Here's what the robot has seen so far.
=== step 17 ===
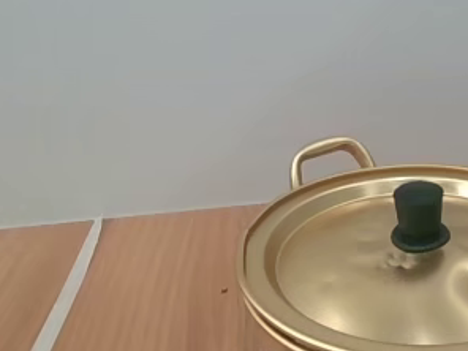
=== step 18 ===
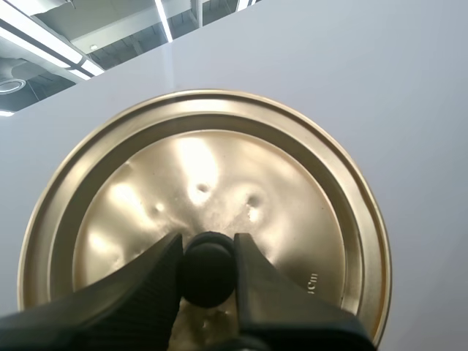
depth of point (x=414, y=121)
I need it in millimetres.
Estimated at 395 millimetres.
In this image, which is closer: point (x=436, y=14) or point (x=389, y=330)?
Point (x=436, y=14), by the look of it.
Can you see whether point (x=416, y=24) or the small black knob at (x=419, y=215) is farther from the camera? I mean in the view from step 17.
The farther one is point (x=416, y=24).
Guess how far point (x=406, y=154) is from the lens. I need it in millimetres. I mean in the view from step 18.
About 401 millimetres from the camera.
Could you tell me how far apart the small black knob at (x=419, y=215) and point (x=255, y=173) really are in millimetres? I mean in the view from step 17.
Roughly 237 millimetres in a straight line.
